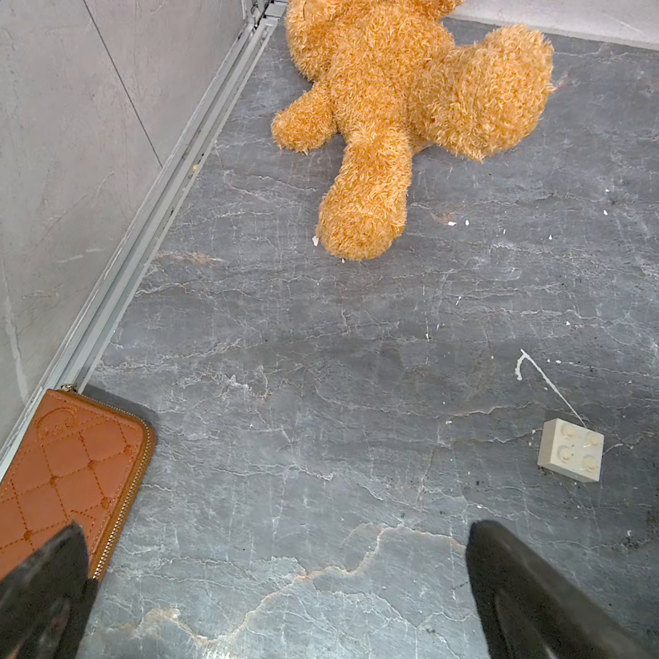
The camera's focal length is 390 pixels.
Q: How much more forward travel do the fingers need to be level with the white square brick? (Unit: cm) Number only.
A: 14.6
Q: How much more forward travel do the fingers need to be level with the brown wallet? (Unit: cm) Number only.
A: 16.8
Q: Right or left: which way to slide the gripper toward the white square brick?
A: right
